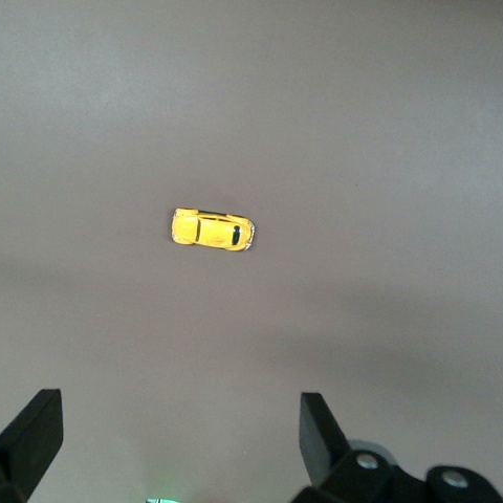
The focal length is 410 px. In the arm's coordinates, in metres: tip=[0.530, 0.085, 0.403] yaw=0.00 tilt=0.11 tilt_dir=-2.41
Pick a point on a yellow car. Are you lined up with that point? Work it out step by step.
Yellow car: pixel (223, 231)
Going straight down, the gripper lands at: (222, 245)
Error right in the picture ≈ 0.002 m
Error up in the picture ≈ 0.019 m
Picture right, in the arm's axes = (cos(yaw), sin(yaw)) = (cos(0.00), sin(0.00)) = (1.000, 0.000)
Picture up, in the arm's axes = (-sin(yaw), cos(yaw)) = (0.000, 1.000)
Move = error right · picture right + error up · picture up = 0.002 · (1.000, 0.000) + 0.019 · (0.000, 1.000) = (0.002, 0.019) m
New position = tip + move = (0.530, 0.085) + (0.002, 0.019) = (0.532, 0.104) m
Distance to move = √(0.002² + 0.019²) = 0.019 m
Lined up (within 0.02 m)? 0.019 < 0.02, so yes
